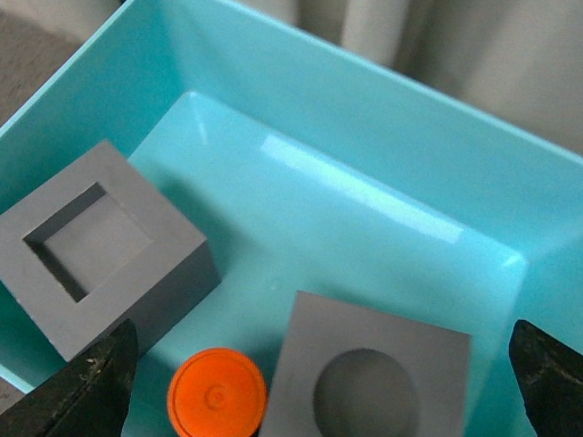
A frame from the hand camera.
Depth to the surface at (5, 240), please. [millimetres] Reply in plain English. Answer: In this image, the depth of the surface at (5, 240) is roughly 232 millimetres.
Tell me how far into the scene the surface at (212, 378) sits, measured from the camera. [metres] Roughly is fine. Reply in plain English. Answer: The range from the camera to the surface at (212, 378) is 0.21 metres.
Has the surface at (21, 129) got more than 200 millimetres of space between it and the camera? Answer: Yep
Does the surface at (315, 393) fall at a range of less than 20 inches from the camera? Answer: Yep
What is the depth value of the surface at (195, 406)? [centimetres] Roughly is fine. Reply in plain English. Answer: In this image, the depth of the surface at (195, 406) is roughly 20 centimetres.
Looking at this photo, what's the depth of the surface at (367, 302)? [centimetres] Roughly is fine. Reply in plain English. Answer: From the viewpoint of this photo, the surface at (367, 302) is 31 centimetres away.
